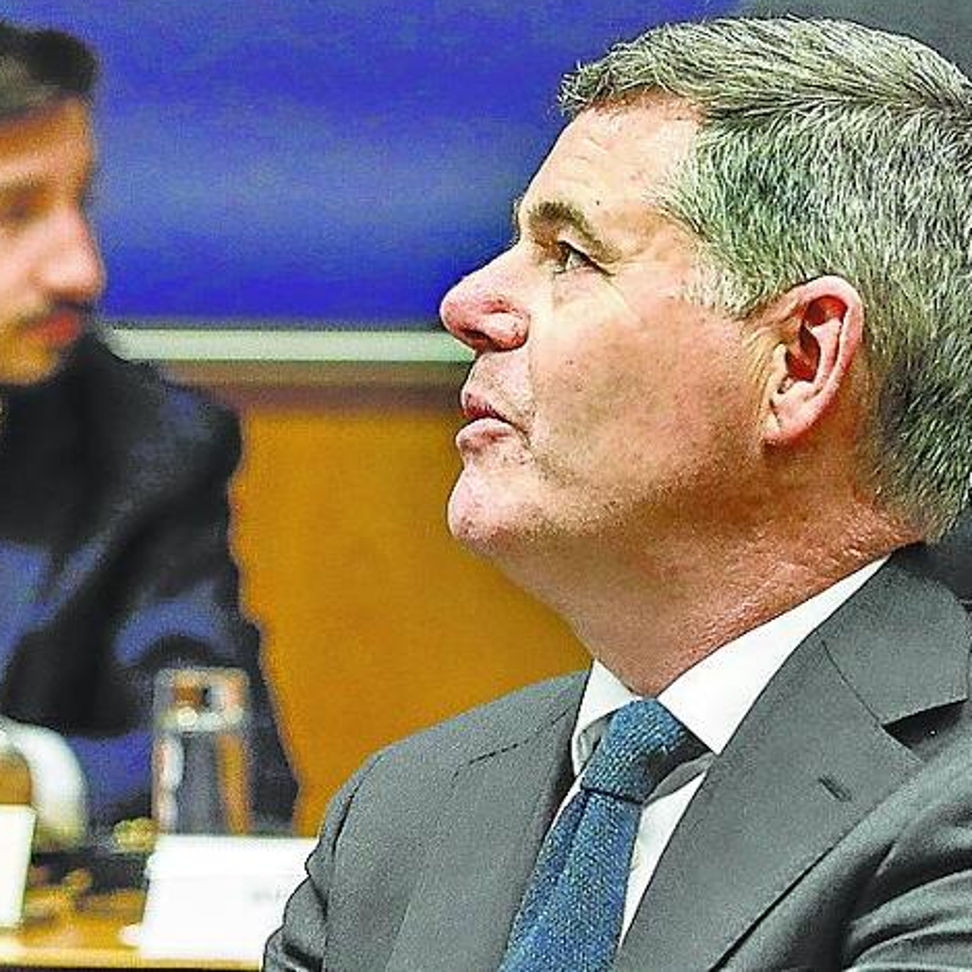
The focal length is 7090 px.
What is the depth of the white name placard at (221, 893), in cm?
558.6
